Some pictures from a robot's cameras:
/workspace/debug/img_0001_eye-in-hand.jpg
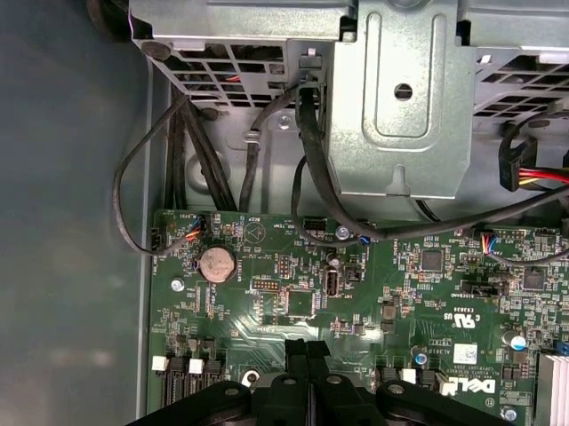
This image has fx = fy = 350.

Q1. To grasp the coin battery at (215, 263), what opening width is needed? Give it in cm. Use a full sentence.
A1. A grasp on the coin battery at (215, 263) requires a jaw opening of about 2.2 centimeters.

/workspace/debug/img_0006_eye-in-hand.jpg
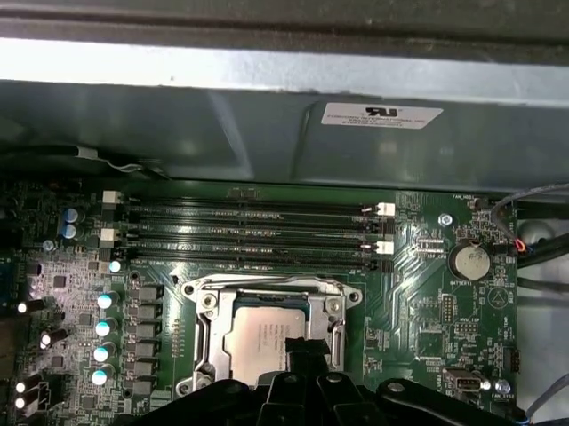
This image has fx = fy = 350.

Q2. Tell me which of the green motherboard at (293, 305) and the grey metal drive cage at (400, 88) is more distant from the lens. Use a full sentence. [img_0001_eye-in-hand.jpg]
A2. Of the green motherboard at (293, 305) and the grey metal drive cage at (400, 88), the one sitting further away is the green motherboard.

